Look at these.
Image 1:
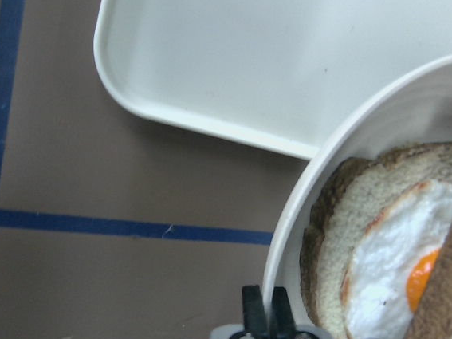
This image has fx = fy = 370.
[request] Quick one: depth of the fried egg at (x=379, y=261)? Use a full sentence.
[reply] The fried egg at (x=379, y=261) appears at a camera distance of 154 millimeters.
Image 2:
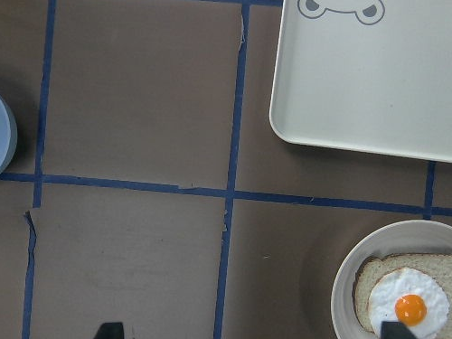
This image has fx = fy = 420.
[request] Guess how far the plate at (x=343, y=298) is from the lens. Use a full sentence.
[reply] The camera is separated from the plate at (x=343, y=298) by 497 millimeters.
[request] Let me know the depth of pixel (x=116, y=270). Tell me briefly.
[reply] Pixel (x=116, y=270) has a depth from the camera of 516 millimeters.
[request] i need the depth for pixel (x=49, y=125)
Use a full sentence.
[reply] From the viewpoint of this photo, pixel (x=49, y=125) is 519 millimeters away.
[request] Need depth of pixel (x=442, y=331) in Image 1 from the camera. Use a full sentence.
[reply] Pixel (x=442, y=331) in Image 1 appears at a camera distance of 145 millimeters.
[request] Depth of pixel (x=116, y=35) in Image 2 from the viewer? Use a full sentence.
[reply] Measured from the camera, pixel (x=116, y=35) in Image 2 is 520 millimeters away.
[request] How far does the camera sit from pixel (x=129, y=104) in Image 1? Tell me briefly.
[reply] Pixel (x=129, y=104) in Image 1 sits 199 millimeters from the camera.
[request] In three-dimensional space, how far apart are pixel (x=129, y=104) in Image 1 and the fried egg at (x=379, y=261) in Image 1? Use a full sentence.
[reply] Measured point to point, pixel (x=129, y=104) in Image 1 and the fried egg at (x=379, y=261) in Image 1 are 144 millimeters apart.
